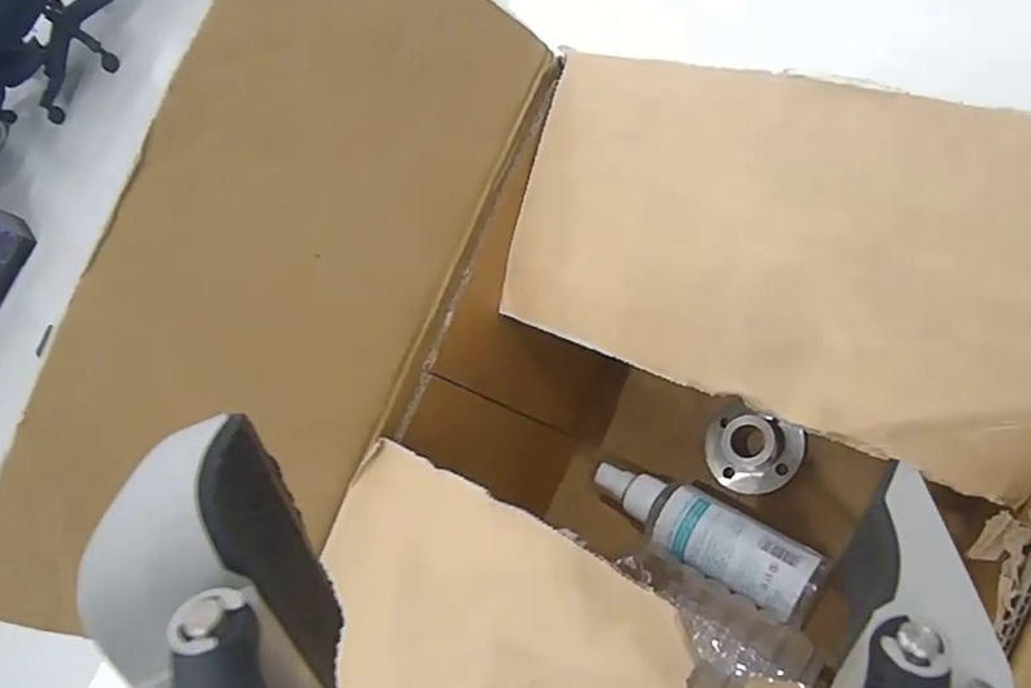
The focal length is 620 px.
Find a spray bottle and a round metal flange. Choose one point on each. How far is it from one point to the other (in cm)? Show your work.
Spray bottle: at (720, 539), depth ~ 32.3 cm
Round metal flange: at (755, 452), depth ~ 35.6 cm
Difference in the image plane ~ 5.3 cm
Depth difference = 35.6 - 32.3 = 3.3 cm
Distance = sqrt(difference in the image plane**2 + depth difference**2) = sqrt(5.3**2 + 3.3**2) = 6.2 cm
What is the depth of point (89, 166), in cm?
205.7
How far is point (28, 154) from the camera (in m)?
2.30
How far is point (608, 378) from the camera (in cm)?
39.3
